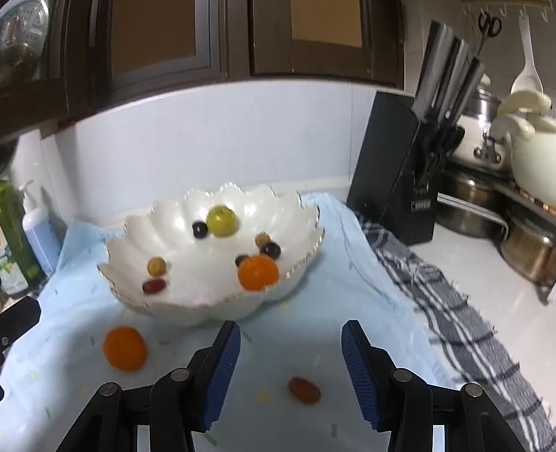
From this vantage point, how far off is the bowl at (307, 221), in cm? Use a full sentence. Looking through the camera, the bowl at (307, 221) is about 32.5 cm away.
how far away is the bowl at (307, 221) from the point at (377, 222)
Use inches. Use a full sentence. Between the point at (377, 222) and the bowl at (307, 221), the distance is 5.7 in.
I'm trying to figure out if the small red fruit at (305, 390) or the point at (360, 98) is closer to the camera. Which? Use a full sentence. Measured from the camera, the closer of the small red fruit at (305, 390) and the point at (360, 98) is the small red fruit at (305, 390).
